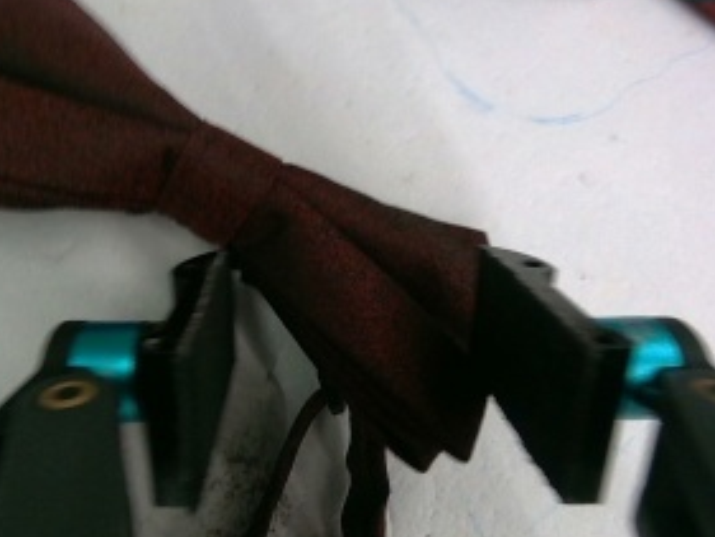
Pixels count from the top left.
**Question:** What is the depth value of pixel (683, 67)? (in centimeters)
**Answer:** Close to 16.7 cm.

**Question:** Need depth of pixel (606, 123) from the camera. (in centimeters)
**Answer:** I'd estimate 15.4 cm.

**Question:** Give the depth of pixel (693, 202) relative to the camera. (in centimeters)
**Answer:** Roughly 16.0 cm from the viewpoint.

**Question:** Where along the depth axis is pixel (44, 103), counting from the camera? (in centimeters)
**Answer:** I'd say 8.4 cm.

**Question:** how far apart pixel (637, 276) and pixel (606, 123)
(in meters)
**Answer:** Best guess: 0.041 m.

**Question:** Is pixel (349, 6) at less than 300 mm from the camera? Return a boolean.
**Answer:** true

